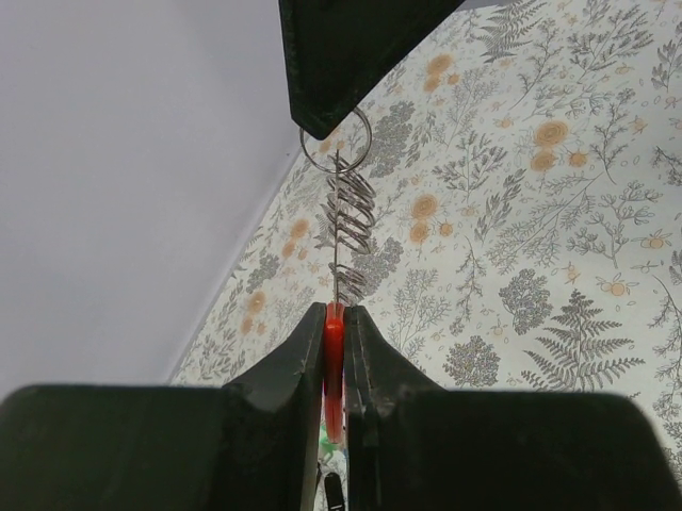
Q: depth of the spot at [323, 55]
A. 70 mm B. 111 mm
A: B
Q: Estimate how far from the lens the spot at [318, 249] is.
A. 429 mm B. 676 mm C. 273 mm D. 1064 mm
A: B
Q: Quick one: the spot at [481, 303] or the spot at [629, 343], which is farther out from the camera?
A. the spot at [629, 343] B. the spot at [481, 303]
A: B
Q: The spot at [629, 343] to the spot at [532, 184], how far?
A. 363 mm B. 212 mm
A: B
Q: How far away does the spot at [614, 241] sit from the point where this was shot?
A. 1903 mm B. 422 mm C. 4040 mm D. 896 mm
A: B
